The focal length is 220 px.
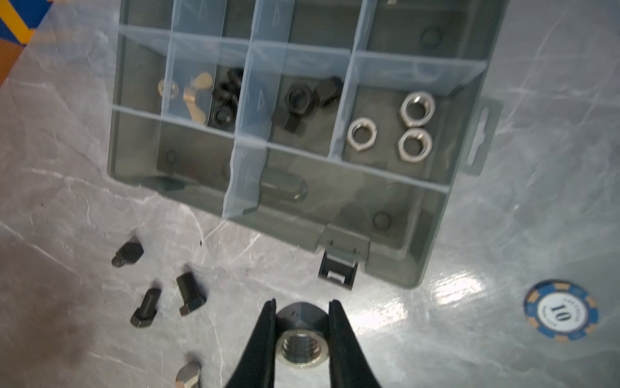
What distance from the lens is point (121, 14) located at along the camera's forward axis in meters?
0.199

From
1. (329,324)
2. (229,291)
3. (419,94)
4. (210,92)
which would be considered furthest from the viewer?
(229,291)

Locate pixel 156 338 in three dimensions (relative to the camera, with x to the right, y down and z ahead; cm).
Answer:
(-19.5, 18.7, 28.9)

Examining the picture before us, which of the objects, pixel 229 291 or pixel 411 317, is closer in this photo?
pixel 411 317

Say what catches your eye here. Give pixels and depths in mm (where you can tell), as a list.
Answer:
- slightly blurry box [396, 264]
- table [459, 288]: 178 mm

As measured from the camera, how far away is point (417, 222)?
17.0 centimetres

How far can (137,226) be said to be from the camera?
283mm

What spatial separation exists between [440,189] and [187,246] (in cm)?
26.4

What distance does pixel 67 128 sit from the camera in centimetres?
31.2

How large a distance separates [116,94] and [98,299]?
29.0 cm

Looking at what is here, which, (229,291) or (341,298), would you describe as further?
(229,291)

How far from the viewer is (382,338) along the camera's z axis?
0.199m

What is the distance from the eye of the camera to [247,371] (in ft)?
0.198

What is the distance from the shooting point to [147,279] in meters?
0.285

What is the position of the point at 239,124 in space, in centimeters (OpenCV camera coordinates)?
(-4.7, -4.4, 16.0)

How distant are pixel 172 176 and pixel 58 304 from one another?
1.062 ft

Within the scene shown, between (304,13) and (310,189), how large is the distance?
5.84 inches

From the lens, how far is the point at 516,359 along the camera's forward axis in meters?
0.170
